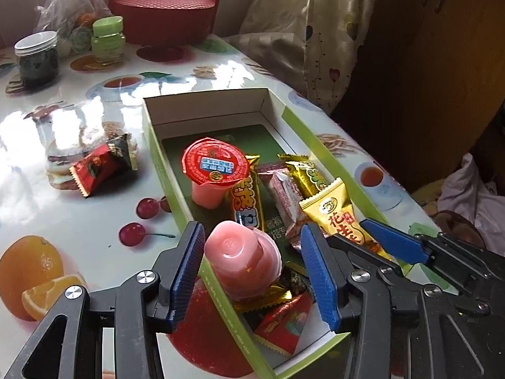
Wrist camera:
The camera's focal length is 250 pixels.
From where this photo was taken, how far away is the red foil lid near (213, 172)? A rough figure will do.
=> Approximately 17 centimeters
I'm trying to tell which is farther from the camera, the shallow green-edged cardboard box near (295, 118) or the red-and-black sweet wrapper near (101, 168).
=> The shallow green-edged cardboard box
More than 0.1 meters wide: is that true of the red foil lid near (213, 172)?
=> Nope
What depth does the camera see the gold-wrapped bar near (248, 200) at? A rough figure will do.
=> Approximately 18 centimeters
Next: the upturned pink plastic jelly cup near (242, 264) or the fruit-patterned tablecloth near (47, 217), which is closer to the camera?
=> The upturned pink plastic jelly cup
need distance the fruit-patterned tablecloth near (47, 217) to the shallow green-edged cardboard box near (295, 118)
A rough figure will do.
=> Approximately 25 centimeters
